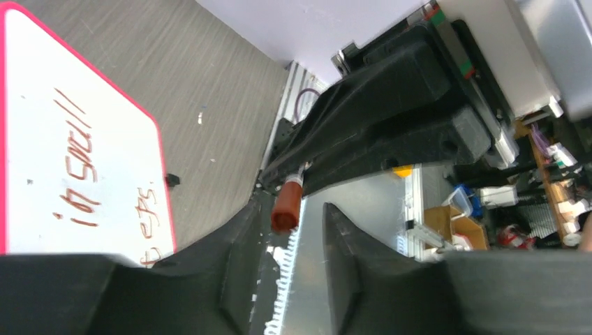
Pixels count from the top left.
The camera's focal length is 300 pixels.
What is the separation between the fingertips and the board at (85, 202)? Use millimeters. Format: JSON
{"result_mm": 240}
